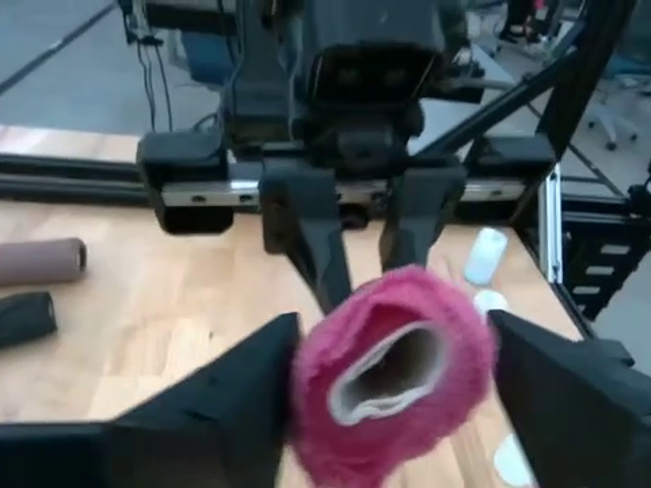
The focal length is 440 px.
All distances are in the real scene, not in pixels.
the spot at pixel (160, 407) distance from the spot at pixel (259, 442) = 2.1 cm
the spot at pixel (270, 121)–the spot at pixel (225, 163) distance = 28.6 cm
the spot at pixel (225, 163) vs the spot at pixel (446, 415) nearer = the spot at pixel (446, 415)
